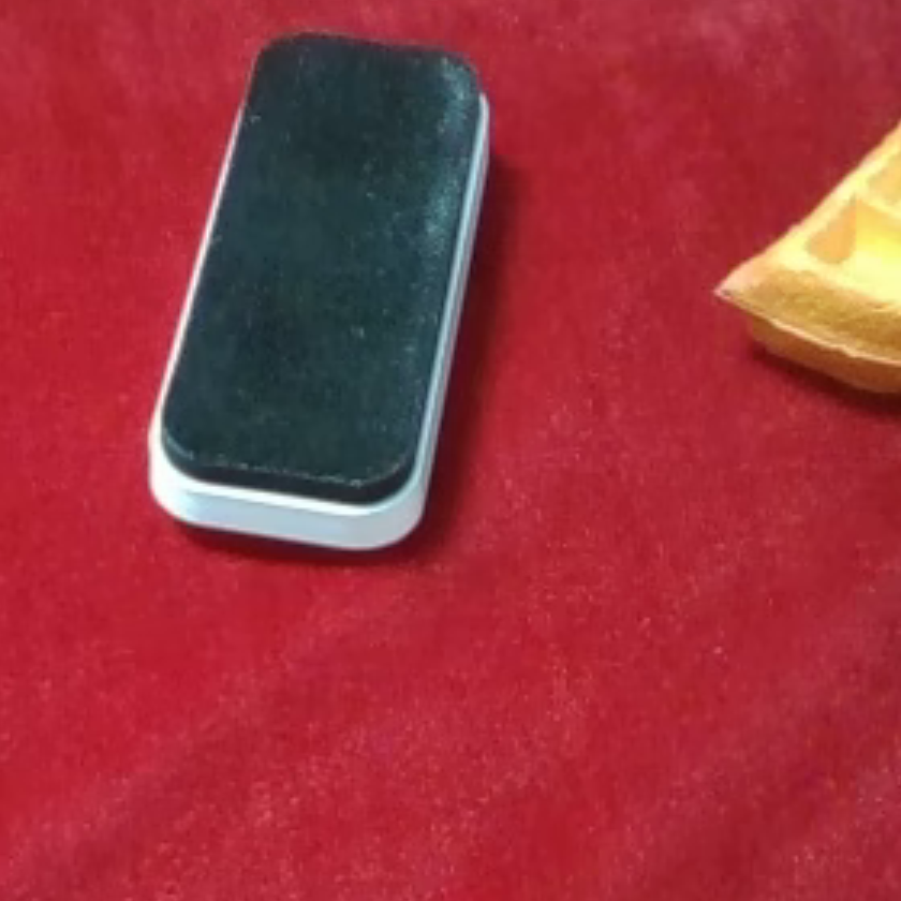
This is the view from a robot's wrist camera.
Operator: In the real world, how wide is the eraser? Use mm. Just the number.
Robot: 58
